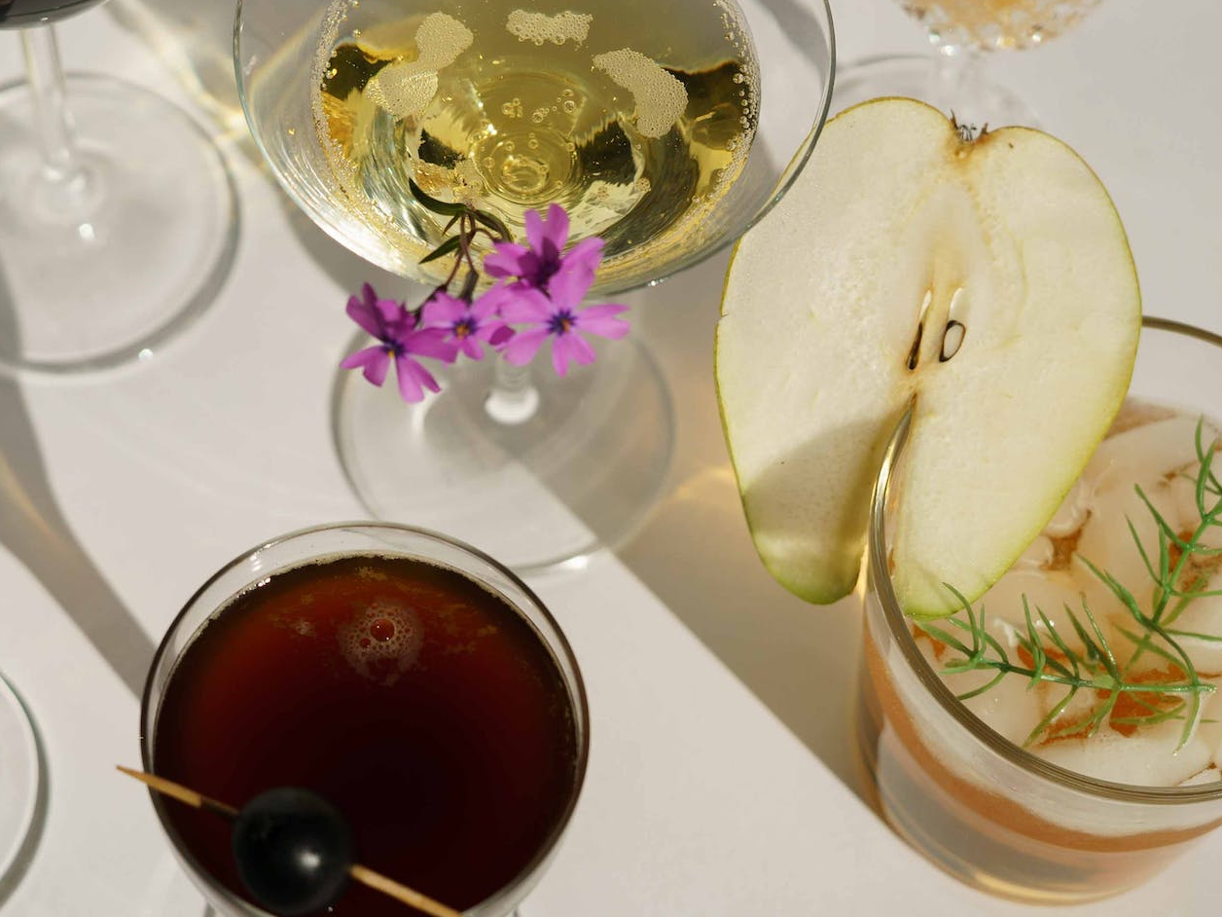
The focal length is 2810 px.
Question: Say whether the rosemary sprig @ column 1143, row 621 is located less than 200mm from the camera that shot this.
Answer: no

Question: The halved pear is how far from the camera? Measure in mm. Number only.
Answer: 490

Question: Estimate the camera's range to the surface at column 1107, row 548. Measure in mm. Number only.
Answer: 471

